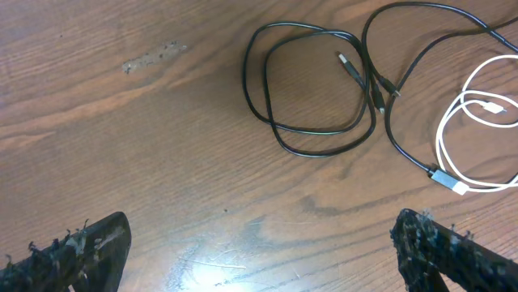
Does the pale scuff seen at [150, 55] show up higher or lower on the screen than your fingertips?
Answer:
higher
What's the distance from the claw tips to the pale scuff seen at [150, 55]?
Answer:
approx. 0.299 m
